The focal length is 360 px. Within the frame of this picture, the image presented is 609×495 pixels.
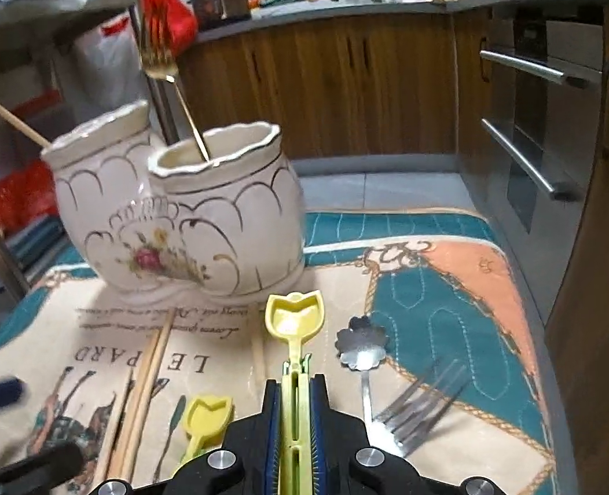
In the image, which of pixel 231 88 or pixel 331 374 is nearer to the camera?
pixel 331 374

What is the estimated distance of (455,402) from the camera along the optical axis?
0.142 metres

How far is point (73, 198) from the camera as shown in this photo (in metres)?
0.187

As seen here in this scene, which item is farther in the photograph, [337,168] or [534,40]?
[337,168]

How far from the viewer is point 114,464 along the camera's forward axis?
13.5 centimetres

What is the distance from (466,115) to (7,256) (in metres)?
1.453

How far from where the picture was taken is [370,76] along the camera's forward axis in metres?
1.360

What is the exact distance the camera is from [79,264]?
30.9 cm

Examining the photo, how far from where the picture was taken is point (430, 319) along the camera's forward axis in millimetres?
188

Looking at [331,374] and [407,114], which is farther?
[407,114]

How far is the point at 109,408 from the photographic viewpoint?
6.54 inches

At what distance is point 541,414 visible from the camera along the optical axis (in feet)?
0.417

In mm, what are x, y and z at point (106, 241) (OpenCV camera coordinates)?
(-123, -8, 199)

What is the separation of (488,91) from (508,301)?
0.984 meters

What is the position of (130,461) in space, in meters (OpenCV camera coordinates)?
(-0.087, 0.102, 0.137)

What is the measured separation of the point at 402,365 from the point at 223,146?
17.1 centimetres

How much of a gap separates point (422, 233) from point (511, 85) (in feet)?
2.463

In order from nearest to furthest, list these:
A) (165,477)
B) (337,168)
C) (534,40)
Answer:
(165,477) → (534,40) → (337,168)

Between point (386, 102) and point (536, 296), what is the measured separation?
3.432 feet

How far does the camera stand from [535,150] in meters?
0.636

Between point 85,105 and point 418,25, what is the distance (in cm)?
123.9

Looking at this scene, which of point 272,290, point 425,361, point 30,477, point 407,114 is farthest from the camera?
point 407,114

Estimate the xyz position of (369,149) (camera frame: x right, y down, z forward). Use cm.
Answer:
(29.0, -44.8, 154.9)
